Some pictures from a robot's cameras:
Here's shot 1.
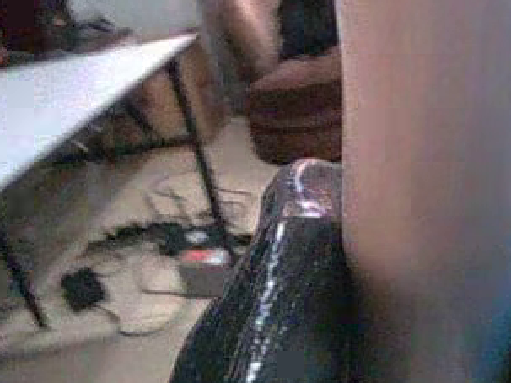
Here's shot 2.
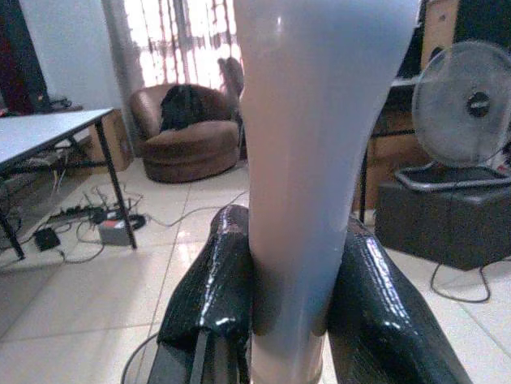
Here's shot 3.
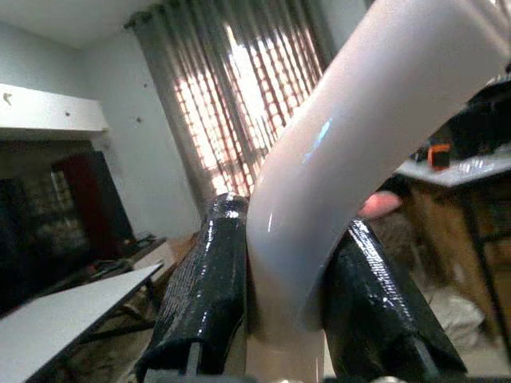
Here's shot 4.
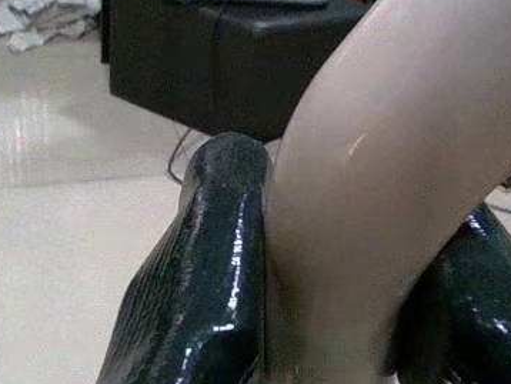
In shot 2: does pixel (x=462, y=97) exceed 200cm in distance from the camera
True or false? false
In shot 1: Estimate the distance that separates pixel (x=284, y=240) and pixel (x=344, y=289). about 0.8cm
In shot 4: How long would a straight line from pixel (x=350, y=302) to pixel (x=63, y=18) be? about 159.5cm
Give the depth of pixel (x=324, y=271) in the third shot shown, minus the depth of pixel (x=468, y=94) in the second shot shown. -102.3cm
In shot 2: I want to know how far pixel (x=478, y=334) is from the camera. about 95.4cm
